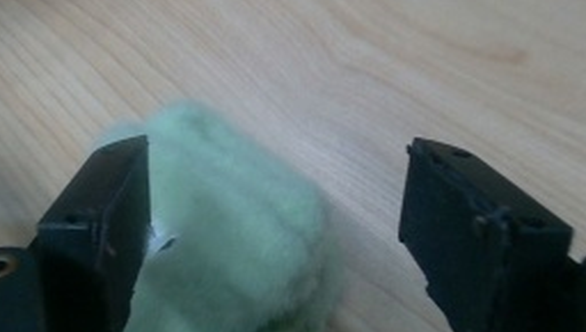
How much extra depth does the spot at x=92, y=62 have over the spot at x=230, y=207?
The depth of the spot at x=92, y=62 exceeds that of the spot at x=230, y=207 by 92 millimeters.

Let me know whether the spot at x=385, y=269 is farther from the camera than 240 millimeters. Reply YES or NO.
NO

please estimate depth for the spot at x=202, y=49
In camera coordinates, the spot at x=202, y=49 has a depth of 201 millimeters.

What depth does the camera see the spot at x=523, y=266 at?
The image puts the spot at x=523, y=266 at a depth of 74 millimeters.

